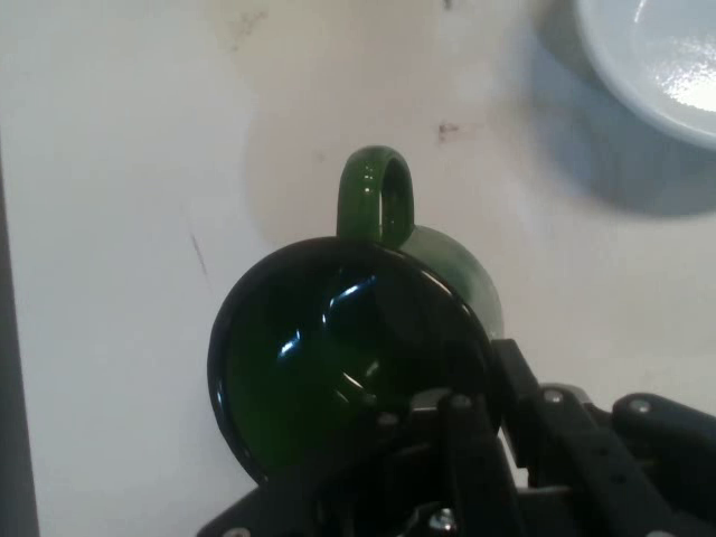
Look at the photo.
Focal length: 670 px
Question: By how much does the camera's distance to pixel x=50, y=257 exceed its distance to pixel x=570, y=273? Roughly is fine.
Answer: 3 inches.

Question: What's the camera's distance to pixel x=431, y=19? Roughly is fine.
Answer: 14 inches.

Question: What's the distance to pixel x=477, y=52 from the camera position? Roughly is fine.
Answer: 14 inches.

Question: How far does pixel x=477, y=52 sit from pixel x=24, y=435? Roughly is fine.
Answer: 13 inches.

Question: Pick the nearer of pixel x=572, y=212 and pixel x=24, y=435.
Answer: Pixel x=572, y=212.

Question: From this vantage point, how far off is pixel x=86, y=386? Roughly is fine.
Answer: 16 inches.

